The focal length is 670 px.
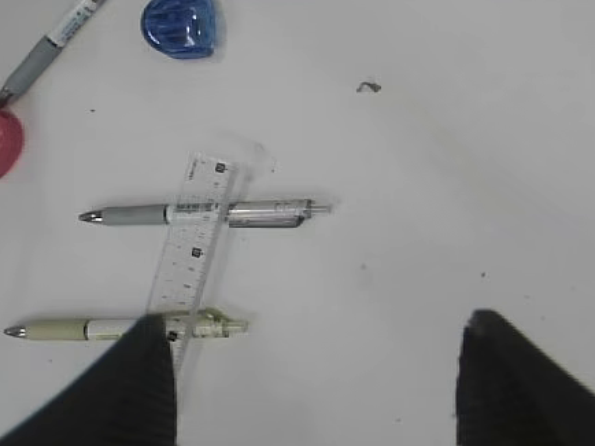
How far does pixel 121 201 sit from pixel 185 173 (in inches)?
1.73

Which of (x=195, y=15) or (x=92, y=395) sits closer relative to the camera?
(x=92, y=395)

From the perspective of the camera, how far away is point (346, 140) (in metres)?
0.378

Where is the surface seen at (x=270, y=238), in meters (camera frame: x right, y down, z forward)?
(-0.015, 0.009, 0.389)

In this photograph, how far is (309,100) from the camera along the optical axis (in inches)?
15.00

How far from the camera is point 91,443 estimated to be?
8.2cm

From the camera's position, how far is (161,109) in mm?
400

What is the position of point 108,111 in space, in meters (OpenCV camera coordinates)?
(-0.113, -0.067, 0.407)

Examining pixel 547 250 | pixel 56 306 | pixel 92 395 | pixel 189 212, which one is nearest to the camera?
pixel 92 395

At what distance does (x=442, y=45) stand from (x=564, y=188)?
0.101 meters

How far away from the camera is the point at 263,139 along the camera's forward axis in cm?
38.8

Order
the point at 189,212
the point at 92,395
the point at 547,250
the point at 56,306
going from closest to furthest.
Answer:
the point at 92,395
the point at 547,250
the point at 189,212
the point at 56,306

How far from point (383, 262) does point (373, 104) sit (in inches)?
3.49

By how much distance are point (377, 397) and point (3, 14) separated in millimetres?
322

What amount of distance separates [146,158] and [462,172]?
0.607 feet

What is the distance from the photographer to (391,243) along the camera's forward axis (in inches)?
14.77

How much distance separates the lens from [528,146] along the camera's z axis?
1.172 ft

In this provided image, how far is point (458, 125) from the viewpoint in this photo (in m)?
0.364

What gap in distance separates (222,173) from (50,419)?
300 mm

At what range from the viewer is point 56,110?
414 mm

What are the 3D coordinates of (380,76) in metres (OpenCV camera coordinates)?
(0.046, -0.082, 0.372)

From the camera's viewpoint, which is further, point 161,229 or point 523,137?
point 161,229

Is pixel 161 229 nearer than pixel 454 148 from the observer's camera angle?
No
